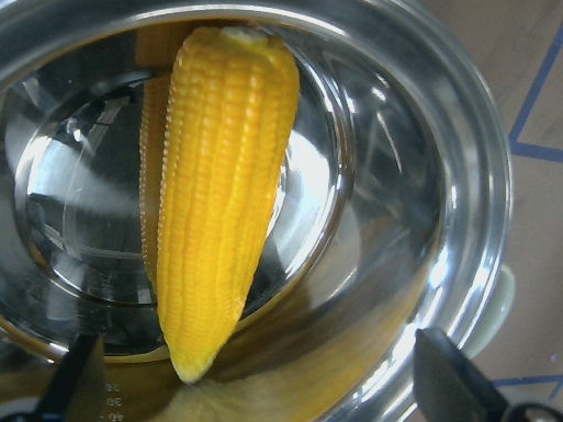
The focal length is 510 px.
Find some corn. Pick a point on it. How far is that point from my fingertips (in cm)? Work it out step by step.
Where the fingertips would meet: pixel (254, 342), depth ≈ 16.0 cm
Corn: pixel (235, 81), depth ≈ 17.5 cm
Forward = object depth - fingertip depth = 17.5 - 16.0 = 1.5 cm
Right of the fingertips ≈ -0.5 cm
Down from the fingertips ≈ -8.5 cm
Straight-line distance = √(forward² + right² + down²) = √(1.5² + (-0.5)² + (-8.5)²) = 8.6 cm
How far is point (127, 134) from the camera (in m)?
0.238
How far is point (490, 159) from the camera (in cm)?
18.4
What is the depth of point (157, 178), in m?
0.231
